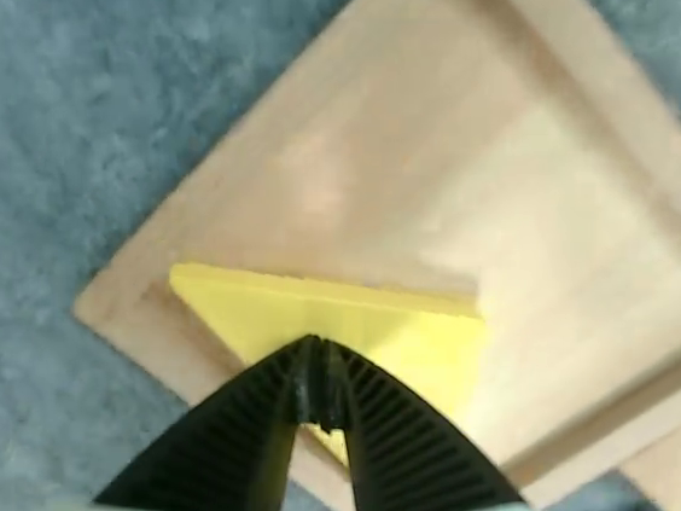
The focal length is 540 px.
depth at pixel <615, 129> (centimetres) = 11
distance from camera to the square wooden tray at <560, 191> (centimetres) = 12
camera-to-pixel <572, 34> distance (centimetres) = 10
the yellow triangle at <367, 321> depth (from camera) (centimetres) = 12
nearest to cam (pixel <298, 214>|pixel <188, 441>) = pixel <188, 441>
pixel <407, 307> range from camera (centimetres) = 12
